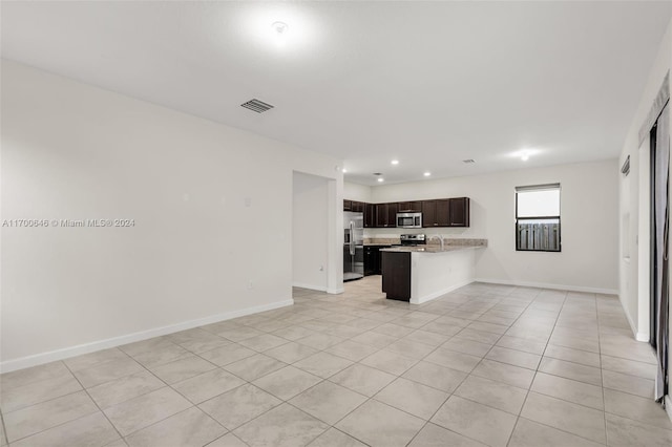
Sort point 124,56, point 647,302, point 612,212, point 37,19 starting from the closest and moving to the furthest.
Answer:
point 37,19 → point 124,56 → point 647,302 → point 612,212

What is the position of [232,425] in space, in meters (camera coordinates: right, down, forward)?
(-0.70, 1.37, 2.14)

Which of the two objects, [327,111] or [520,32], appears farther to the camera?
[327,111]

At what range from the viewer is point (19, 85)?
10.1ft

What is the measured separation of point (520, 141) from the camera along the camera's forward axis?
5.47 meters

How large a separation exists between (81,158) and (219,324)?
2.62m

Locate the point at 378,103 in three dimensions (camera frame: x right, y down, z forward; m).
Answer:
(0.53, -1.50, 3.94)

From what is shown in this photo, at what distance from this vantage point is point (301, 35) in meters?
2.55

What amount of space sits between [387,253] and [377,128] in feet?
8.02

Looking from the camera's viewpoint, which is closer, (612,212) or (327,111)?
(327,111)

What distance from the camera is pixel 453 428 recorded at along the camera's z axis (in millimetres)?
2111

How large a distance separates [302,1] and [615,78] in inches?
131

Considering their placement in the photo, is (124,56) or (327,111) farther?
(327,111)

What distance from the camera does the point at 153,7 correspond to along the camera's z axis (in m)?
2.29

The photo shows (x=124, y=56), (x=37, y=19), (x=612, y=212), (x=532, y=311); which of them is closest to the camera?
(x=37, y=19)

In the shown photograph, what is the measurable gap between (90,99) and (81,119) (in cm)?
26

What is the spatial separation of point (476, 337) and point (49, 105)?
17.8 ft

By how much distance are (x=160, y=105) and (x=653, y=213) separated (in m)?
6.07

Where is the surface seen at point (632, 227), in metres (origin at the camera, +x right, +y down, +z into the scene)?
(4.03, 0.05, 4.29)

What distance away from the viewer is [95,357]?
3307mm

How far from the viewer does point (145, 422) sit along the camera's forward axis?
2184 millimetres

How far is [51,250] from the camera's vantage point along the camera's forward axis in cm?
323

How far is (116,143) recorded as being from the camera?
144 inches
